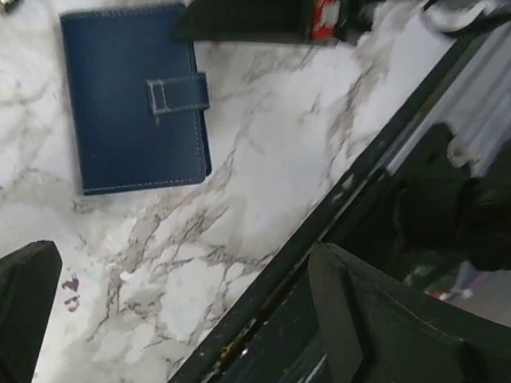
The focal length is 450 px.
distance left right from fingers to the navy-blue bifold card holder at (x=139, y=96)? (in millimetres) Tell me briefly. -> Close to 30 millimeters left.
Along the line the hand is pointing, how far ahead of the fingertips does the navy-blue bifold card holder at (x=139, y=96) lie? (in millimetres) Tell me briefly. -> Estimated 128 millimeters.
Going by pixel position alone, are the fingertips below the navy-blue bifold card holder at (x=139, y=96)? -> Yes.
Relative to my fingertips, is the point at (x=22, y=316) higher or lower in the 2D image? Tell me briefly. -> The point at (x=22, y=316) is lower in the 2D image.
